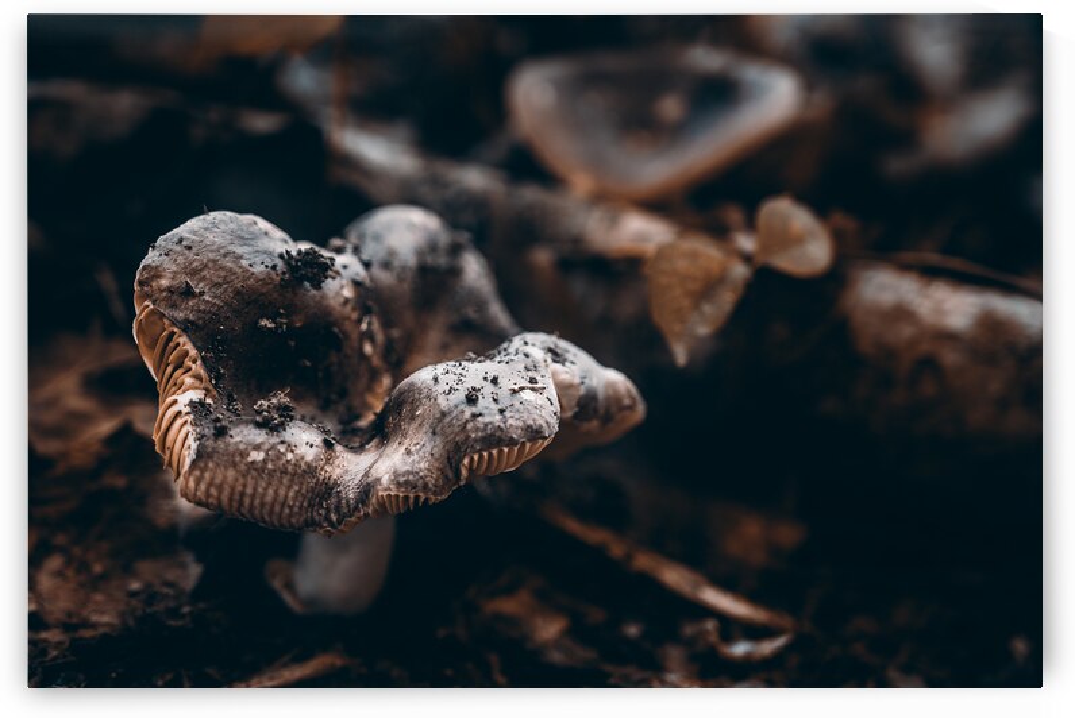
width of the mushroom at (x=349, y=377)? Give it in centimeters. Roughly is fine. Maybe 7 cm.
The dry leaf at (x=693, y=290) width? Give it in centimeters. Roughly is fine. About 2 cm, judging by the image.
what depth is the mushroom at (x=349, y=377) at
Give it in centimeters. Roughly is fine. 18 cm from the camera.
